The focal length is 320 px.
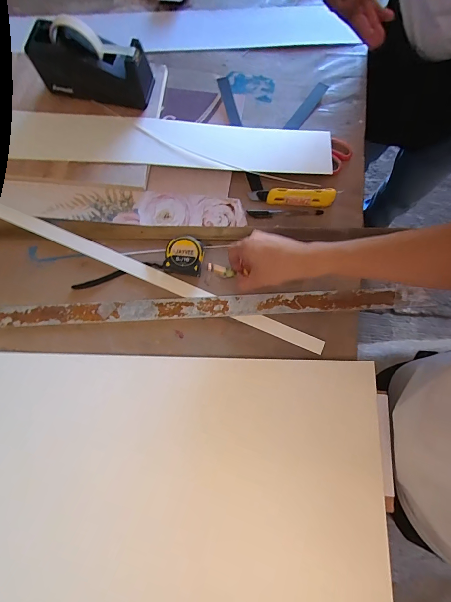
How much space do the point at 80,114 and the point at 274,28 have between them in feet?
1.564

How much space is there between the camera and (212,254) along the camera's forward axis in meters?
0.601

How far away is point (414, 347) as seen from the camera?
1306 millimetres

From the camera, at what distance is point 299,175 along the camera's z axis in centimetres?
60.9

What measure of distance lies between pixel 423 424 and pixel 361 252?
224mm

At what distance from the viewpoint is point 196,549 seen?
665 mm

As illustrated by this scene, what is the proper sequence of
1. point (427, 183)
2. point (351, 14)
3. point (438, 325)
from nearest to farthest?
point (351, 14) → point (427, 183) → point (438, 325)

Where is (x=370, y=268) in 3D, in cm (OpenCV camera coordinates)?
(18.6, -4.2, 40.5)

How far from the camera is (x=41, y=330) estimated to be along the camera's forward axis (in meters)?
0.557

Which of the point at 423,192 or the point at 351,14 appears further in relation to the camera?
the point at 423,192

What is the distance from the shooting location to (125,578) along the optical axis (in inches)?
24.24

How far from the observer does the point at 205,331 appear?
563 millimetres

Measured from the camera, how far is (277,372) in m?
0.571

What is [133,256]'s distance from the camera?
0.587 m

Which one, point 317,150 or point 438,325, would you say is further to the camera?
point 438,325

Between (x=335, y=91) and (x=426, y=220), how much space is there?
1.089 meters

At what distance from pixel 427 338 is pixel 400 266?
1.143 m

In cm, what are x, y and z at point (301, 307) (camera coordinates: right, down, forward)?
(13.6, 1.2, 56.5)

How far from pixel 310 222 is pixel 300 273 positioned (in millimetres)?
207

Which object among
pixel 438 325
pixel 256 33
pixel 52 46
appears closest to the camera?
pixel 52 46

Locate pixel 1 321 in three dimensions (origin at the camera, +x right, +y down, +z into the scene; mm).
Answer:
(-397, 36, 560)

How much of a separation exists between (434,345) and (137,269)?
50.66 inches

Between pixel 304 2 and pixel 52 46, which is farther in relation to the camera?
pixel 304 2
